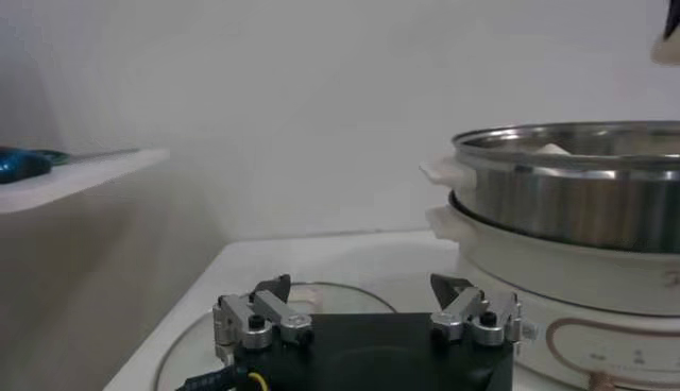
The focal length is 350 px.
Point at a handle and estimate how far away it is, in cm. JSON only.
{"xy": [444, 171], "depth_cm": 36.5}
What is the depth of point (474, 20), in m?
0.622
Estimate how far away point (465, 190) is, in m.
0.364
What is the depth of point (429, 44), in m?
0.634
